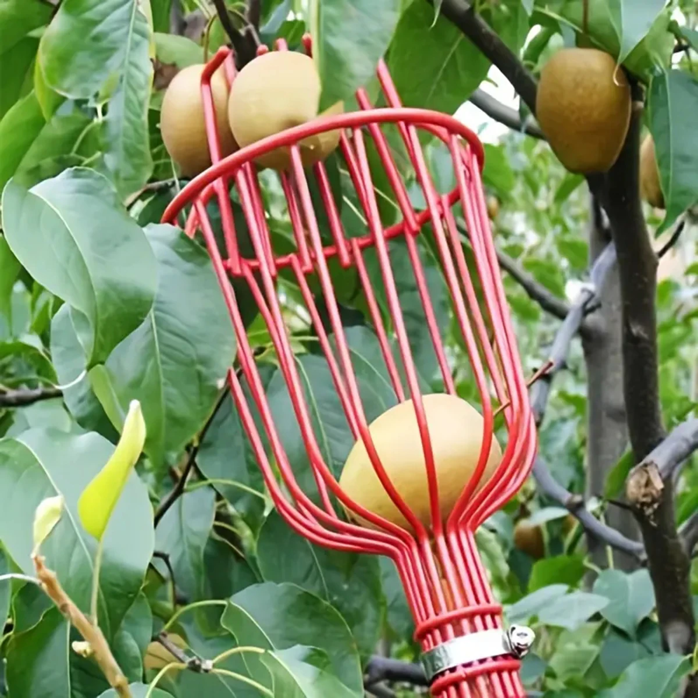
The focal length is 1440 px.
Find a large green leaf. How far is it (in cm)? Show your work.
Position in the image: (175, 346)
Edge pixels: (160, 462), (188, 238)
Size in the image = sqrt((188 - 160)**2 + (462 - 238)**2) = 226 px
Actual size ~ 11.0 cm
Distance = focal length * actual size / size in the image = 1440 * 11.0 / 226 = 70.1 cm
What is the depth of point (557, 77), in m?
0.895
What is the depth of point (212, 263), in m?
0.694
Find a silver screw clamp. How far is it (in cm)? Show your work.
Position in the image: (477, 649)
Edge pixels: (422, 663), (534, 634)
Size in the image = sqrt((534 - 422)**2 + (663 - 634)**2) = 116 px
Actual size ~ 4.9 cm
Distance = focal length * actual size / size in the image = 1440 * 4.9 / 116 = 60.8 cm
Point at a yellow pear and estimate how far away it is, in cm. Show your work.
Position in the image: (412, 463)
Edge pixels: (349, 496), (483, 422)
Size in the image = sqrt((483 - 349)**2 + (496 - 422)**2) = 153 px
Actual size ~ 6.7 cm
Distance = focal length * actual size / size in the image = 1440 * 6.7 / 153 = 63.1 cm
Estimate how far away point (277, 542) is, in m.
0.836
